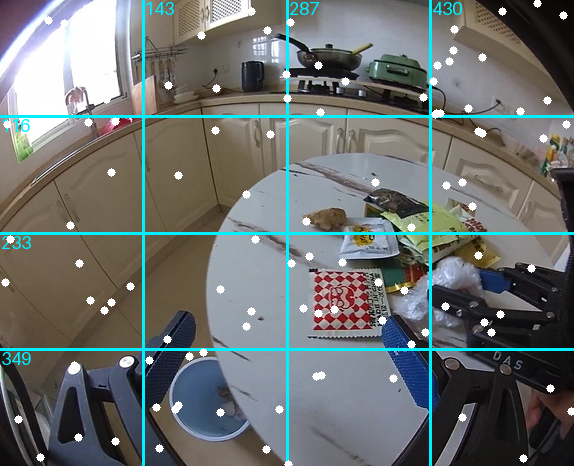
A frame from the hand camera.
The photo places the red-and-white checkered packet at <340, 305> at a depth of 18 cm.
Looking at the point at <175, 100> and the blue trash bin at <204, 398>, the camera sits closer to the blue trash bin at <204, 398>.
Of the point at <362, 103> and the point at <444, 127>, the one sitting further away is the point at <362, 103>.
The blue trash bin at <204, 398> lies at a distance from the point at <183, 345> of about 66 cm.
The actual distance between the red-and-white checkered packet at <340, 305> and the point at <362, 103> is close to 80 cm.
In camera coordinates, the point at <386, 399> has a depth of 12 cm.
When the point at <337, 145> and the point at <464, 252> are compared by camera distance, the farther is the point at <337, 145>.
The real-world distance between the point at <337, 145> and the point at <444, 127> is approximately 45 cm.
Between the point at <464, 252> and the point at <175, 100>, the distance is 180 cm.
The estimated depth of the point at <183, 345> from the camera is 10 cm.
